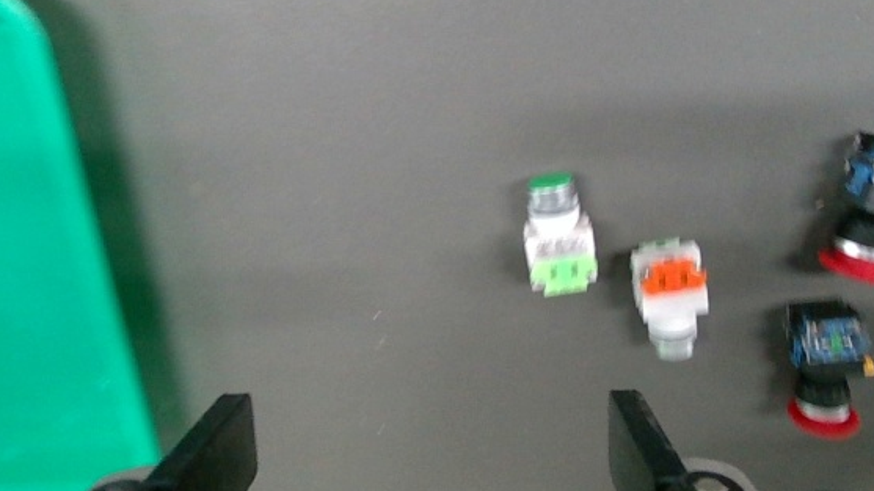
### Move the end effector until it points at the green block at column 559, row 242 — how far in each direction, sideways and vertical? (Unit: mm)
right: 57 millimeters, up: 26 millimeters

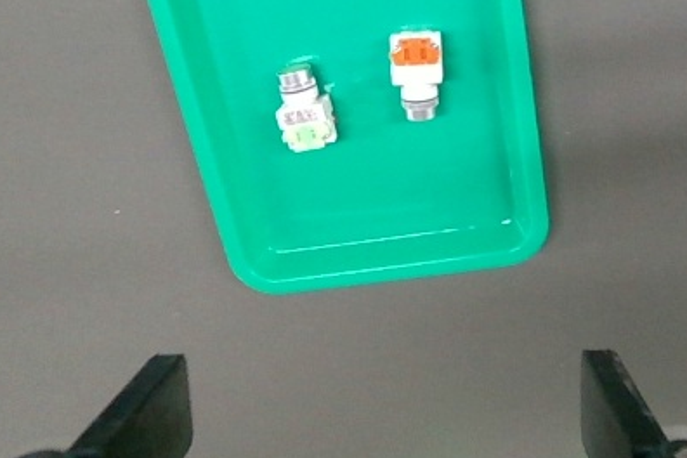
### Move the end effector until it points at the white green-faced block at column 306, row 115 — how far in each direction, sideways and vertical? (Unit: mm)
left: 83 millimeters, up: 53 millimeters

